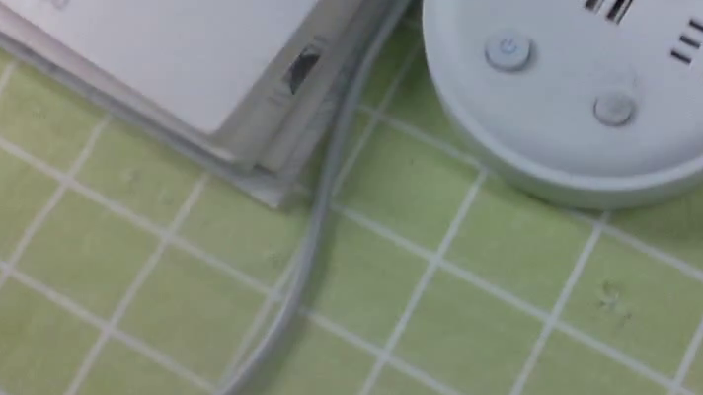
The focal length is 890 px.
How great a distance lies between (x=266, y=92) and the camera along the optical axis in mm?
325

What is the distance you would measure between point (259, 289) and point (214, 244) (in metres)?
0.03

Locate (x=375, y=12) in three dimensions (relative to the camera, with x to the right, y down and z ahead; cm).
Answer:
(0.9, -7.0, 34.0)

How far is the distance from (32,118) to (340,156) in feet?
0.41

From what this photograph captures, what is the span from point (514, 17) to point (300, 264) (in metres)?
0.12

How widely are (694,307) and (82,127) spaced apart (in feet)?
0.80

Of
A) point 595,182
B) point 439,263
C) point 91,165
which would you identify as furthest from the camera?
point 91,165

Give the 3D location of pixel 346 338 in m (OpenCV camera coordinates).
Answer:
(-0.002, 0.051, 0.327)

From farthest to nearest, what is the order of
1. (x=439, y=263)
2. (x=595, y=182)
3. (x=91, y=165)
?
(x=91, y=165) > (x=439, y=263) > (x=595, y=182)

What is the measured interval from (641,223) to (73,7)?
0.719ft

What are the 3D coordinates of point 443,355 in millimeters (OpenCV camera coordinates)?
(33, 56, 319)

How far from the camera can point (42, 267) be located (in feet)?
1.18

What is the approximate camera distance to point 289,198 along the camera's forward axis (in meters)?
0.35

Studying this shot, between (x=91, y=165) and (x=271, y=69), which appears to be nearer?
(x=271, y=69)

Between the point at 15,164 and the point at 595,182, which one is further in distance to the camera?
the point at 15,164

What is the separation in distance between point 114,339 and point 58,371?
0.075 ft

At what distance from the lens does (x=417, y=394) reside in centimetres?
31.7

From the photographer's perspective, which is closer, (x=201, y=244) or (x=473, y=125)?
(x=473, y=125)

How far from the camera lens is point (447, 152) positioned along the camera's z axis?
1.108 feet

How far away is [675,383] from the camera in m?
0.30

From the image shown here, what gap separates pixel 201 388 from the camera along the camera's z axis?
0.33m

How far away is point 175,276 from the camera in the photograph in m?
0.35

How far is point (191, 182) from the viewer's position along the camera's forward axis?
356mm
